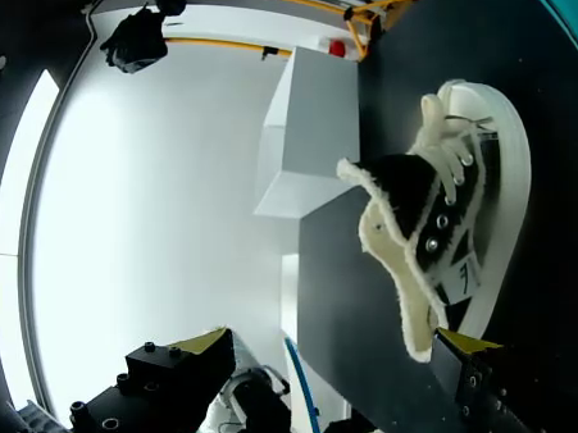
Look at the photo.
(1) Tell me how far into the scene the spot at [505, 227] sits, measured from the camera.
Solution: Roughly 157 mm
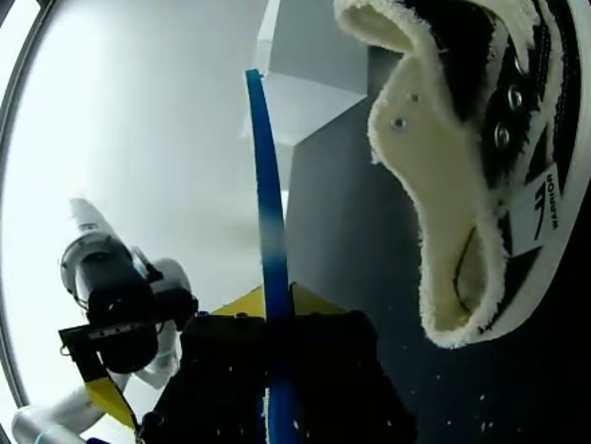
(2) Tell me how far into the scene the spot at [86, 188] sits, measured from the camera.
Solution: Roughly 1255 mm
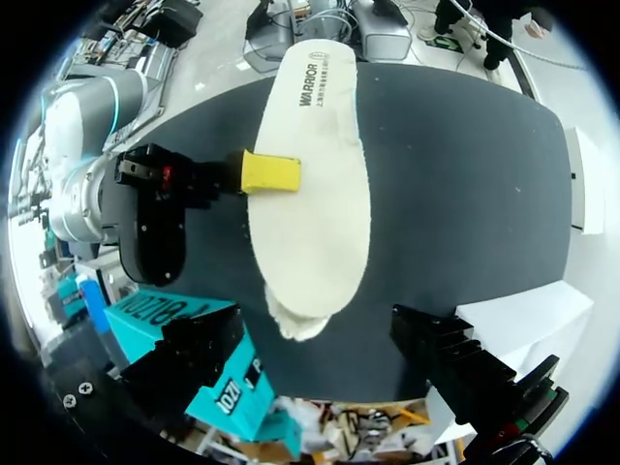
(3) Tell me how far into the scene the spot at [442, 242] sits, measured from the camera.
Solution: Roughly 267 mm
